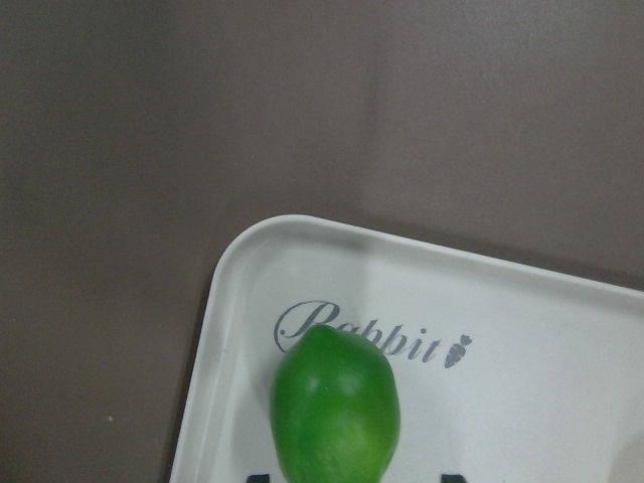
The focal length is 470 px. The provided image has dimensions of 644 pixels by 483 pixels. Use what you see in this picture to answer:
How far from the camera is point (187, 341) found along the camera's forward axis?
20.9cm

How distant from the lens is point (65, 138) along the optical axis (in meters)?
0.20

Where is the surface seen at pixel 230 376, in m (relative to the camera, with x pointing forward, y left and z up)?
(0.210, 0.041, -0.060)

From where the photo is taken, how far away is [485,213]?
212mm

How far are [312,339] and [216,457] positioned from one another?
79 mm

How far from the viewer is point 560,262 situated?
21.5 centimetres

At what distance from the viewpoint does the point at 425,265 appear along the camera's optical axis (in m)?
0.21

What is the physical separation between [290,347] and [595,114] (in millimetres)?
174

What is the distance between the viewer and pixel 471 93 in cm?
20.8

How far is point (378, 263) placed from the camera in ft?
0.69

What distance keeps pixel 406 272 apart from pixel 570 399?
9.8 cm

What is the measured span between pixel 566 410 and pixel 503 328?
0.163 ft

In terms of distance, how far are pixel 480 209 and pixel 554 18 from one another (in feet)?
0.30

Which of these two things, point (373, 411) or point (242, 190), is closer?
point (373, 411)

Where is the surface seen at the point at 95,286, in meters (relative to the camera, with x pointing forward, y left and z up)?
(0.206, 0.100, -0.018)

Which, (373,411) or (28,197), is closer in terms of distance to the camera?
(373,411)

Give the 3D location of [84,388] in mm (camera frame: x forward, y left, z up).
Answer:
(208, 106, -65)

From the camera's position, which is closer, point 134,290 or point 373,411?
point 373,411

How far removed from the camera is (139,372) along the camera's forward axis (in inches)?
8.24

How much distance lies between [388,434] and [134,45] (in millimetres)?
190

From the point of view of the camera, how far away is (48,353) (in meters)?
0.21
